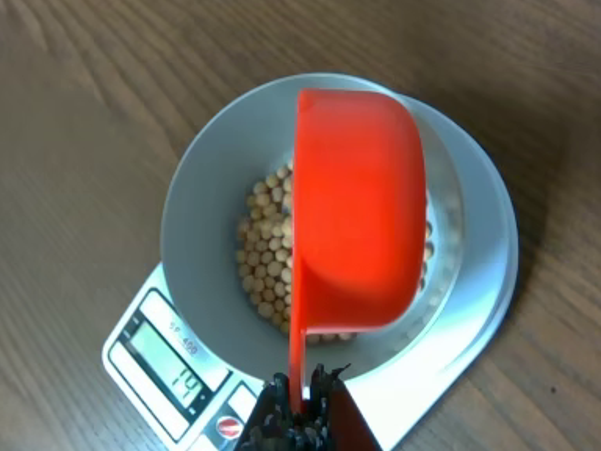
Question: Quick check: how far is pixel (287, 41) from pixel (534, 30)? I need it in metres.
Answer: That's roughly 0.133 m.

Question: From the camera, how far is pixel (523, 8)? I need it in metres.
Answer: Approximately 0.260 m.

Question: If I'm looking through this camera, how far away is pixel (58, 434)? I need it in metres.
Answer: About 0.310 m from the camera.

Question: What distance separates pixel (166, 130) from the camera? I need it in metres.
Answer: That's 0.320 m.

